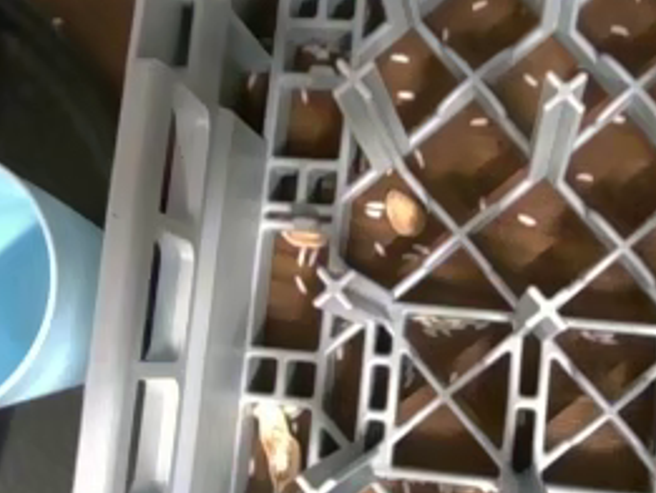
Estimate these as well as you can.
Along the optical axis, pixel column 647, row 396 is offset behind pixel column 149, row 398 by 1.5 inches.
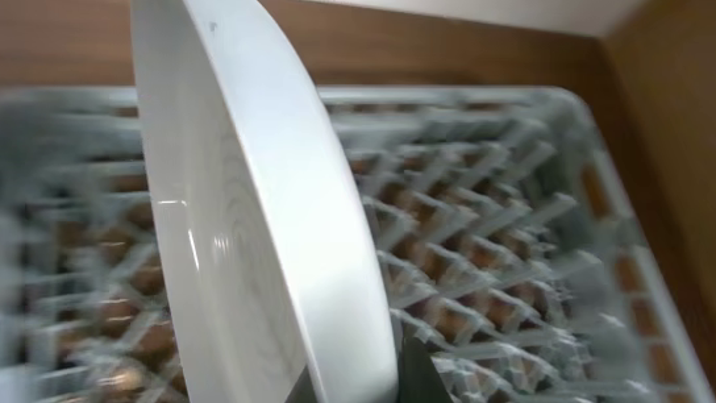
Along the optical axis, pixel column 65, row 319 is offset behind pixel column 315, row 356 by 9.4 inches.
